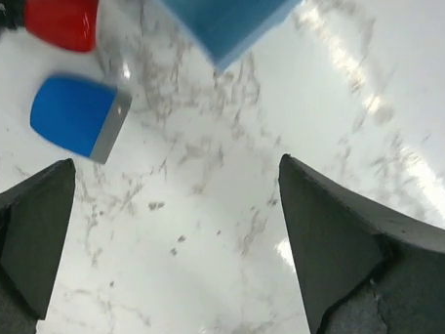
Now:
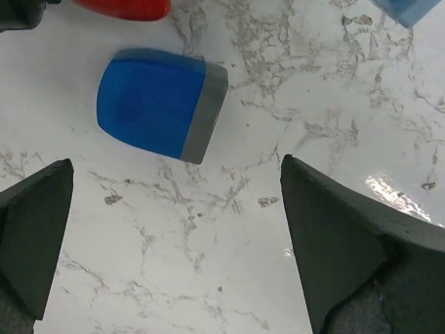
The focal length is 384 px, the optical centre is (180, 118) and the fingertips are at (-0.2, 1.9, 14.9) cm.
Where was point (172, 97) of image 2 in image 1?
[89, 110]
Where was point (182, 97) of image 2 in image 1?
[96, 110]
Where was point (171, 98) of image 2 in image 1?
[88, 110]
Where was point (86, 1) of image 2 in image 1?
[36, 32]
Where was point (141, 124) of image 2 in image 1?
[63, 127]
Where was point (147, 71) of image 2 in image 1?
[73, 88]
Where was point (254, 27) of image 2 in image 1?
[154, 70]
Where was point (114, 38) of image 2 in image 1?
[51, 62]
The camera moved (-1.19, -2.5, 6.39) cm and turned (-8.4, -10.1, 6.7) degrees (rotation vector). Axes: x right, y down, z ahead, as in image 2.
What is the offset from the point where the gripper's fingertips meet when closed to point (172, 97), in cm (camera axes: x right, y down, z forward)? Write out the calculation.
Same point in image 1: (89, 110)
Lens distortion: small
With the camera's turn undone = (89, 110) rotated by (8.4, 10.1, -6.7) degrees = (154, 61)
Shift in y = 61 - 97 = -36 px
Pixels from centre = 61 - 118 = -57 px
Depth = (focal length * move down - pixels from centre * move ahead) / shift = (384 * (-2.5) - (-57) * 6.39) / (-36) = (-960 - (-364.23)) / (-36) = -595.77 / (-36) = 16.5 cm
Right of the camera = (x - centre x) * depth / focal length = (172 - 180) * 16.5 / 384 = -0.3 cm
Down from the camera = (y - centre y) * depth / focal length = (97 - 118) * 16.5 / 384 = -0.9 cm
From the fingertips = (right, down, depth) - fingertips = (-0.3, -0.9, 16.5) - (-0.2, 1.9, 14.9) = (-0.1, -2.8, 1.6) cm
If I closed now, would that point be between the fingertips? no
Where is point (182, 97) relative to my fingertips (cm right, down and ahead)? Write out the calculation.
Same point in image 1: (96, 110)
Lens distortion: small
With the camera's turn undone = (96, 110) rotated by (8.4, 10.1, -6.7) degrees = (161, 60)
Shift in y = 60 - 97 = -37 px
Pixels from centre = 60 - 118 = -58 px
Depth = (focal length * move down - pixels from centre * move ahead) / shift = (384 * (-2.5) - (-58) * 6.39) / (-37) = (-960 - (-370.62)) / (-37) = -589.38 / (-37) = 15.9 cm
Right of the camera = (x - centre x) * depth / focal length = (182 - 180) * 15.9 / 384 = 0.1 cm
Down from the camera = (y - centre y) * depth / focal length = (97 - 118) * 15.9 / 384 = -0.9 cm
From the fingertips = (right, down, depth) - fingertips = (0.1, -0.9, 15.9) - (-0.2, 1.9, 14.9) = (0.3, -2.8, 1.0) cm
If I closed now, would that point be between the fingertips? no
